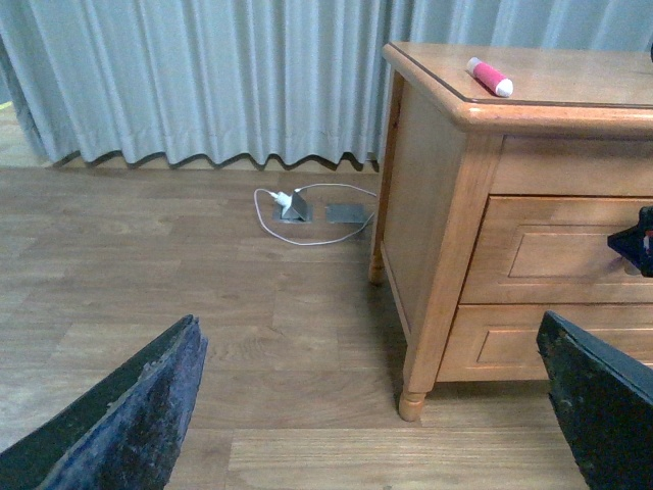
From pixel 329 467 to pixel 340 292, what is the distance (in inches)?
16.08

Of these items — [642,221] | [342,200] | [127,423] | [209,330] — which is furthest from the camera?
[342,200]

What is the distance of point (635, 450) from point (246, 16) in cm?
141.2

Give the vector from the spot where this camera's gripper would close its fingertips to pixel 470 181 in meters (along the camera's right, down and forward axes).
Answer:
(0.134, -0.090, 0.299)

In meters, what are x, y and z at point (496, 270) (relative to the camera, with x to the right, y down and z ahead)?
(0.198, 0.022, 0.471)

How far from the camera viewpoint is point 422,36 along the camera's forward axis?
1.28 m

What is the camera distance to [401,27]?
1264 mm

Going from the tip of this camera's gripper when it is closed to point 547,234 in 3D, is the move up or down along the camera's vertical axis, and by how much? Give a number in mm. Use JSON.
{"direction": "up", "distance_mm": 40}

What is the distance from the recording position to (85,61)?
126.4 centimetres

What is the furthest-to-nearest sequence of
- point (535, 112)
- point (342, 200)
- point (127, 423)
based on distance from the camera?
point (342, 200) → point (535, 112) → point (127, 423)

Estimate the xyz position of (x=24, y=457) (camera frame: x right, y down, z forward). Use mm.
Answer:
(-44, 30, 59)

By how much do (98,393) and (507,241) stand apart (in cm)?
44.9

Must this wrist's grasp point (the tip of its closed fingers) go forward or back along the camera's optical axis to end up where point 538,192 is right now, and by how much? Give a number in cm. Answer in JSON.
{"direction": "forward", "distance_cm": 31.3}

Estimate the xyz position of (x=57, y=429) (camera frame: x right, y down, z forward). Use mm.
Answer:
(-43, 28, 64)

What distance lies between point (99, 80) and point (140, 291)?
2.617 feet

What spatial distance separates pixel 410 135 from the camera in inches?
23.87

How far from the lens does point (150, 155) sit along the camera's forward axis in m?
1.48

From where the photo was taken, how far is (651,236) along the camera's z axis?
0.41m

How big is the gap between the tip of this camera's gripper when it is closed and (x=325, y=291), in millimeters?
842

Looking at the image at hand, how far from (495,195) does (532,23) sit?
1161 mm

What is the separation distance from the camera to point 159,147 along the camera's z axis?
145.4cm

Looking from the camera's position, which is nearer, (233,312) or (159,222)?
(233,312)

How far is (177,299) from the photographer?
2.956ft

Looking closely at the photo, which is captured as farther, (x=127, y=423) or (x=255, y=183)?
(x=255, y=183)

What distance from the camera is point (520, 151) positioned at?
385 millimetres

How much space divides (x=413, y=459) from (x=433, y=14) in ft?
4.08

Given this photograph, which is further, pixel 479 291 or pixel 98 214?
pixel 98 214
